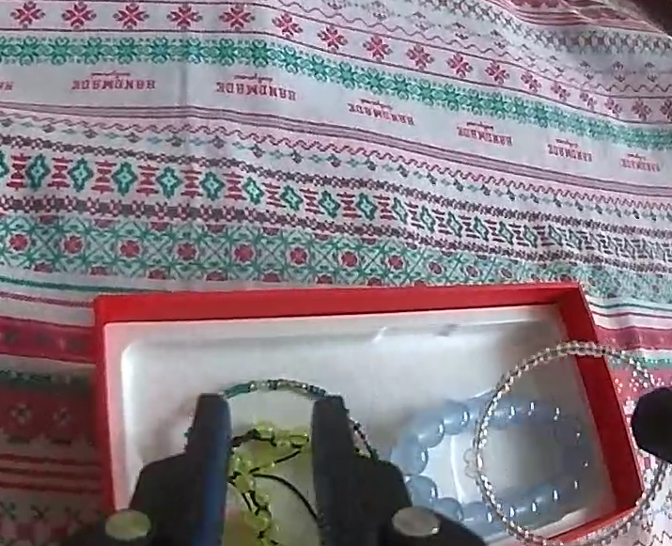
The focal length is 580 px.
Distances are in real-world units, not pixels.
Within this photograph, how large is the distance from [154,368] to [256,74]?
175mm

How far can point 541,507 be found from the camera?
180mm

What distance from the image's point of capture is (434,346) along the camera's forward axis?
0.655 feet

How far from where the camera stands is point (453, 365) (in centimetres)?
19.9

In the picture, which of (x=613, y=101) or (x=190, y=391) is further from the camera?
(x=613, y=101)

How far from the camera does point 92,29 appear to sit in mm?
262

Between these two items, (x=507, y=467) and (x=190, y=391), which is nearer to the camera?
(x=190, y=391)

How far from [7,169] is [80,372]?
88 millimetres

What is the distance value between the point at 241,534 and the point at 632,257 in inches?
11.82

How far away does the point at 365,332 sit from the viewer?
0.614 ft

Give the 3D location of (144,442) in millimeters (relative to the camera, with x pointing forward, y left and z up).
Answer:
(148, 52, -47)

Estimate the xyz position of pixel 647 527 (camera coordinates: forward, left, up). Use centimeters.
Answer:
(22.8, -15.1, -11.9)

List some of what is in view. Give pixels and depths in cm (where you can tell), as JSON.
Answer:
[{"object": "thin beaded bracelet", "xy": [271, 390]}, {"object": "clear bead bracelet", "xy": [536, 362]}, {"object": "light blue bead bracelet", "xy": [433, 444]}, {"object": "green bead bracelet", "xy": [260, 494]}, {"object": "red box", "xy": [602, 380], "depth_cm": 20.2}]

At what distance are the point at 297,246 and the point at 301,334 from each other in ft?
0.199

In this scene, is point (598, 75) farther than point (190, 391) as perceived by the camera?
Yes

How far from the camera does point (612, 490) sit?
0.620ft

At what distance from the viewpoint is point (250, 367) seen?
0.566 ft

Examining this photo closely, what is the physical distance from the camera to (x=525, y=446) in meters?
0.192
